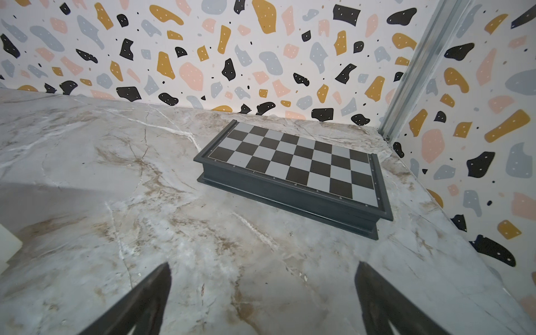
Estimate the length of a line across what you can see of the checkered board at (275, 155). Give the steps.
True span ≈ 22.6 cm
Edges: (219, 141), (375, 182)
Span in pixels = √((375 - 219)² + (182 - 141)²) = 161 px
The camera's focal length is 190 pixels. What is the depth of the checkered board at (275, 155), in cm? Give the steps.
Depth = focal length × true span / span in pixels = 190 × 22.6 / 161 = 26.7 cm
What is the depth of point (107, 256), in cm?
18.6
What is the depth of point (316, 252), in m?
0.21
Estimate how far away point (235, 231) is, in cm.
21.9
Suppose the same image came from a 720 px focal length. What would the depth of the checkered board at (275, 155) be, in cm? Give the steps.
Depth = focal length × true span / span in pixels = 720 × 22.6 / 161 = 101.1 cm
